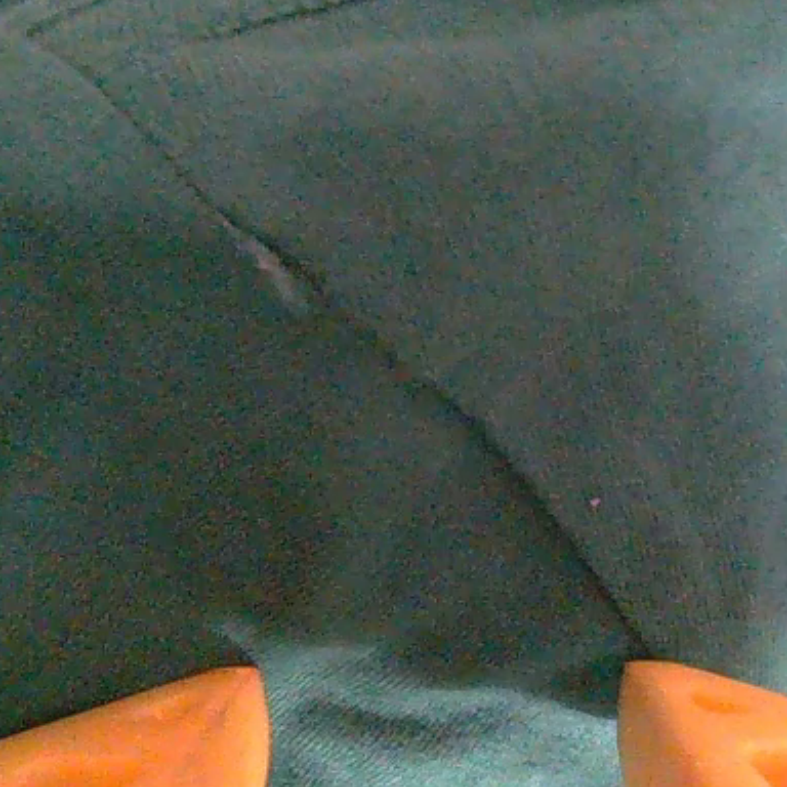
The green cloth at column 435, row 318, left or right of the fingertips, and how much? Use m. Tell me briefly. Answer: From here, 0.001 metres left.
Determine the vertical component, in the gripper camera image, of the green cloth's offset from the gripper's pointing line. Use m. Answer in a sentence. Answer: I'd say 0.043 metres up.
